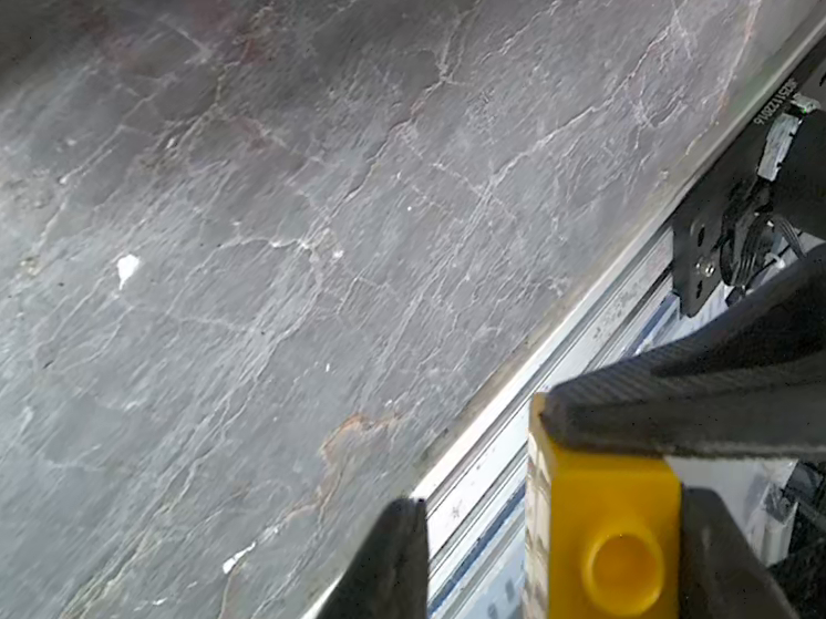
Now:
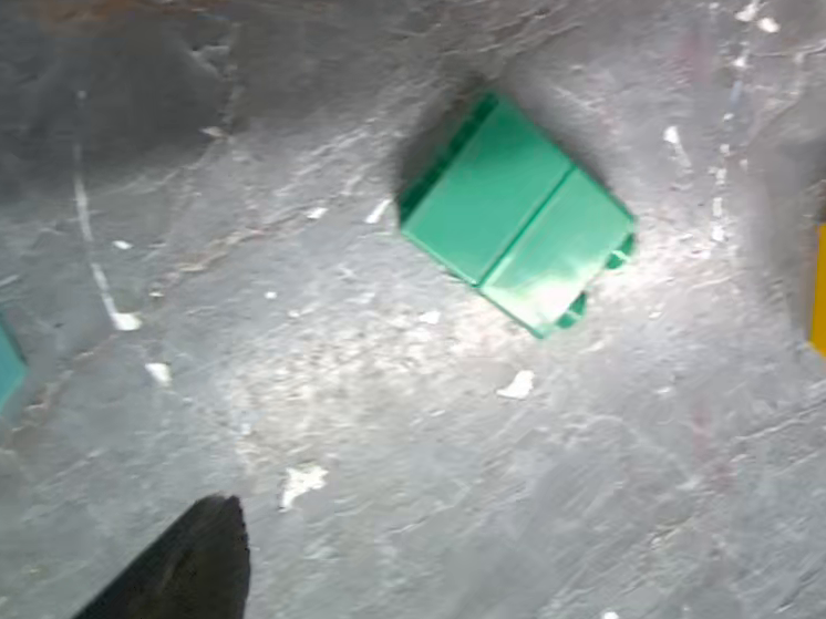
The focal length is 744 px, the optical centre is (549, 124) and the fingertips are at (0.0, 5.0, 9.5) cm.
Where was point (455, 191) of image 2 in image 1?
out of view
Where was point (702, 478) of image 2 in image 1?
[218, 46]
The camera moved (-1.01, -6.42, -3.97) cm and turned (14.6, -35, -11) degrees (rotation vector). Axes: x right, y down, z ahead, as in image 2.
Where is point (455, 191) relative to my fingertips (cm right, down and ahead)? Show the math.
Same point in image 1: out of view, so can't triangulate
Depth by eye ≈ 14.3 cm
Right of the camera = (x − centre x) × depth ÷ focal length = (455 − 549) × 14.3 ÷ 744 = -1.8 cm
Down from the camera = (y − centre y) × depth ÷ focal length = (191 − 124) × 14.3 ÷ 744 = 1.3 cm
Offset = (right, down, depth) − fingertips = (-1.8, 1.3, 14.3) − (0.0, 5.0, 9.5) = (-1.8, -3.7, 4.8) cm
Would the fingertips close on that exact spot? no
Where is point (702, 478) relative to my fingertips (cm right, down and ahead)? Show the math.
Same point in image 1: (218, 46)
Lens distortion: small, but non-square pixels can throw off triangulation
Depth by eye ≈ 19.2 cm
Right of the camera ≈ 4.0 cm
Down from the camera ≈ 8.6 cm
Offset = (right, down, depth) − fingertips = (4.0, 8.6, 19.2) − (0.0, 5.0, 9.5) = (4.0, 3.6, 9.7) cm
Would the fingertips close on that exact spot? no
